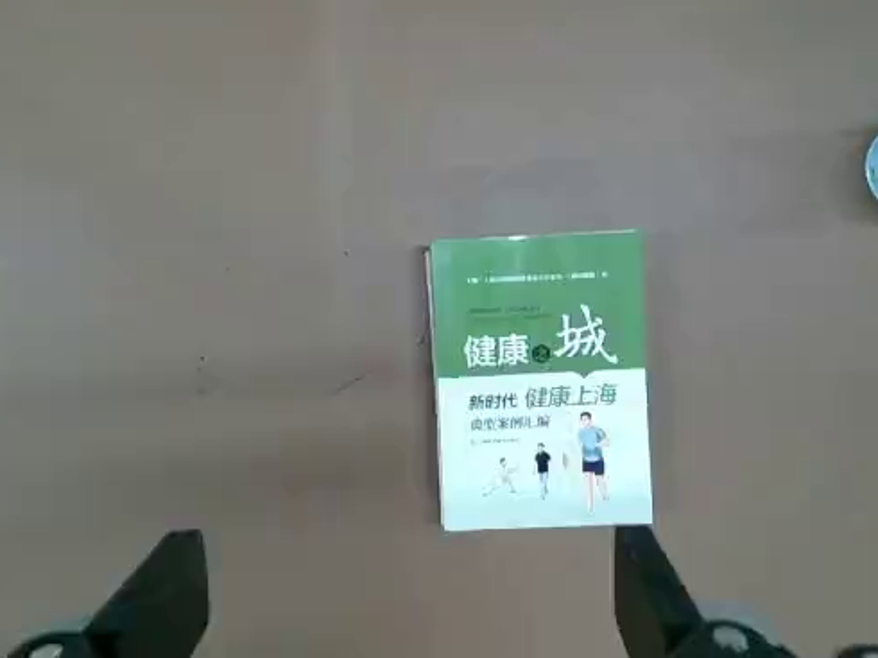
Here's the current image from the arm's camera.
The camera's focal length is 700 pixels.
Is the thicker green-and-white book sitting left or right of the fingertips? -> Right.
